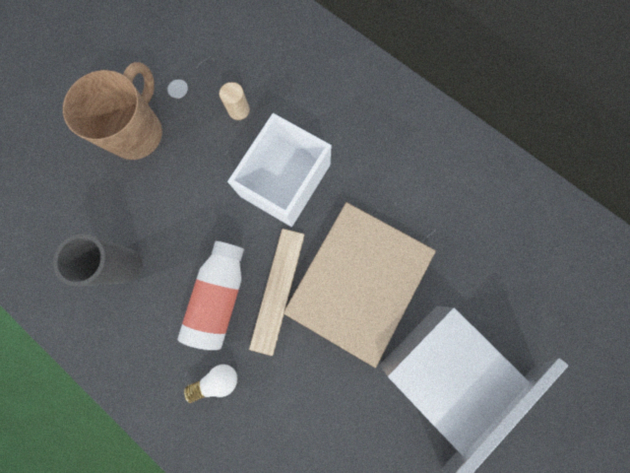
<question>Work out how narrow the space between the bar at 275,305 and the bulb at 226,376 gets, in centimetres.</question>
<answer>2.4</answer>
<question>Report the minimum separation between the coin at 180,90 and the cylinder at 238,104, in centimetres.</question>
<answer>5.4</answer>
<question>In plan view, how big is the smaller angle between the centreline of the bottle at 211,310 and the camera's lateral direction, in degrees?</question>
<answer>75</answer>
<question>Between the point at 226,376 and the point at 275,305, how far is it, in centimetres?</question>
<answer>8.1</answer>
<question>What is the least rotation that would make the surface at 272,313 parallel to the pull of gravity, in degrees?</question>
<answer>90</answer>
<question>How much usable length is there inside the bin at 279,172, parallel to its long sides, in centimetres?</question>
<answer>7.6</answer>
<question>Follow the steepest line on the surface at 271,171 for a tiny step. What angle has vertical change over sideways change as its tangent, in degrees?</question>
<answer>0</answer>
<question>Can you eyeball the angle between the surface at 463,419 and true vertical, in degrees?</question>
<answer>90</answer>
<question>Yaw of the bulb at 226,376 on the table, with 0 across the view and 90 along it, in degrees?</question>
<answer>22</answer>
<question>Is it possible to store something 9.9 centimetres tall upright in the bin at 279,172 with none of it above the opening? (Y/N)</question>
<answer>N</answer>
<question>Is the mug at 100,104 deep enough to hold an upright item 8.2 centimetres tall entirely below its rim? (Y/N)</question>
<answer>N</answer>
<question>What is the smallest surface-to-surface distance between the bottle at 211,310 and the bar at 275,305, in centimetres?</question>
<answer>2.7</answer>
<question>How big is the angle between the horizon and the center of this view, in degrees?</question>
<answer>81</answer>
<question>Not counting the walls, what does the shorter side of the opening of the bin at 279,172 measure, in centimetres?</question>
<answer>6.0</answer>
